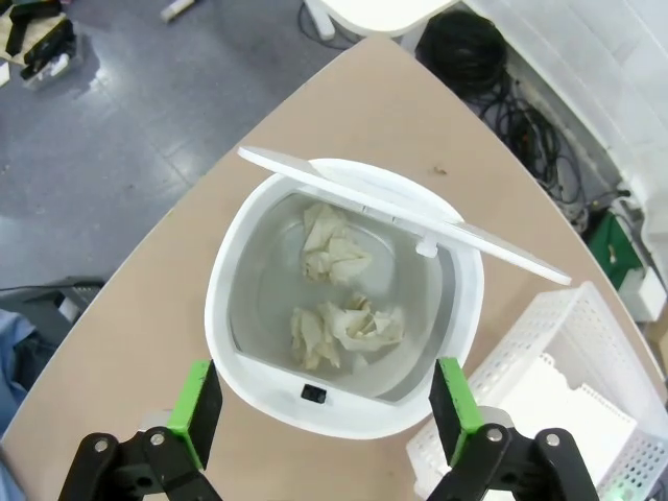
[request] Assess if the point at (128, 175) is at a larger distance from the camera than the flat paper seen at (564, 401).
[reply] Yes
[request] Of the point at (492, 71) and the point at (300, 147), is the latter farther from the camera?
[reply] No
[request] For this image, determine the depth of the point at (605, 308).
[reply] 25.9 centimeters
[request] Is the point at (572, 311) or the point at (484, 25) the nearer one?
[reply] The point at (572, 311)
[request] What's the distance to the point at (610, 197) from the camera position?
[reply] 125.9 centimeters
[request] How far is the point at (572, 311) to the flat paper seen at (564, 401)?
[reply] 10.6 centimeters
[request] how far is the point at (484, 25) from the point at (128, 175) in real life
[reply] 143.2 centimeters
